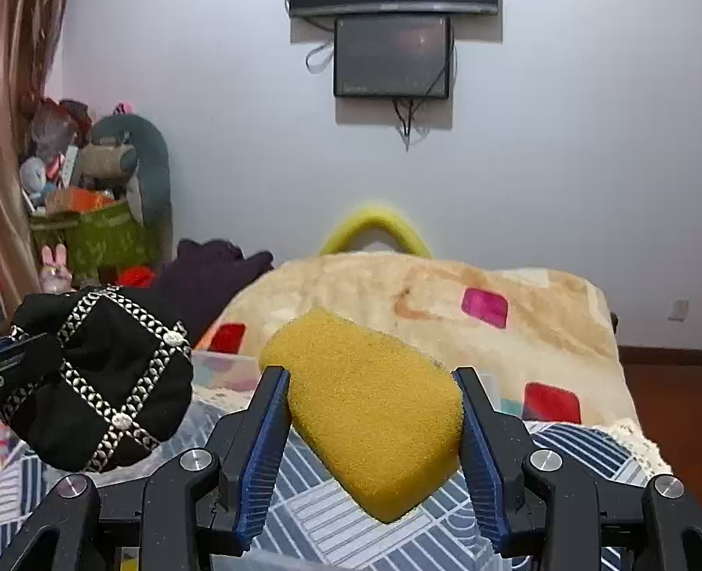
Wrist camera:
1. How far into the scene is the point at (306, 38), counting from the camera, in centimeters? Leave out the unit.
137.4
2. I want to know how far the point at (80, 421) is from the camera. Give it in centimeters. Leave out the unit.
15.3
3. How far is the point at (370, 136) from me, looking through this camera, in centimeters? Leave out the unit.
146.3
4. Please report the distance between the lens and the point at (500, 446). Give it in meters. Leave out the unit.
0.082
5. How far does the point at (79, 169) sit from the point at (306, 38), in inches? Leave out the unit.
43.4
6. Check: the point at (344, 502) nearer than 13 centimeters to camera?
no
